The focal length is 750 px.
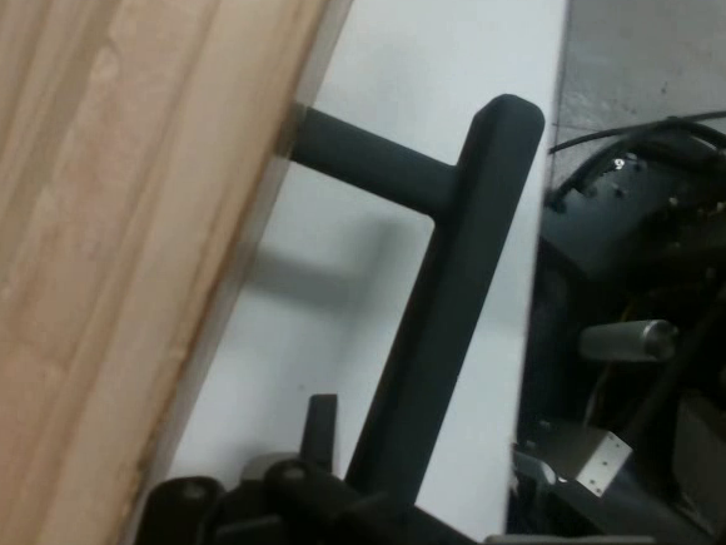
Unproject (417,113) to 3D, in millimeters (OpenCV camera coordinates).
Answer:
(19, -55, 261)

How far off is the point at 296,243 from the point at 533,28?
11.4 cm

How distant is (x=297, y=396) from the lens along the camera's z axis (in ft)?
0.814

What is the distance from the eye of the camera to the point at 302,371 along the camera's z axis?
249 mm

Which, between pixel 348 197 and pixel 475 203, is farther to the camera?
pixel 348 197

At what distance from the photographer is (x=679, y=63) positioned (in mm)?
893

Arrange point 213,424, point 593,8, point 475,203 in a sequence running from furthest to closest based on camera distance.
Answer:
1. point 593,8
2. point 213,424
3. point 475,203

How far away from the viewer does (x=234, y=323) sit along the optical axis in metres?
0.247

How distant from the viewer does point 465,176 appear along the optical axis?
0.187 metres

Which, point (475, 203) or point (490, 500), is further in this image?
point (490, 500)

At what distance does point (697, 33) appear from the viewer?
90.0 cm

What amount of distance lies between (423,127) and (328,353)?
0.084 meters

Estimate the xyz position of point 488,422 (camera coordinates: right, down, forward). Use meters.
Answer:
(0.043, 0.051, 0.256)

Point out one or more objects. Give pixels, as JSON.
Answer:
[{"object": "handle", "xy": [444, 282]}]

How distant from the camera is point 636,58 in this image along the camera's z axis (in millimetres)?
885

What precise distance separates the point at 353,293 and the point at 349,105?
64mm

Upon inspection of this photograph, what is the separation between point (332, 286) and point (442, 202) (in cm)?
7.5

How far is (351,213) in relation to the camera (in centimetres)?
25.5
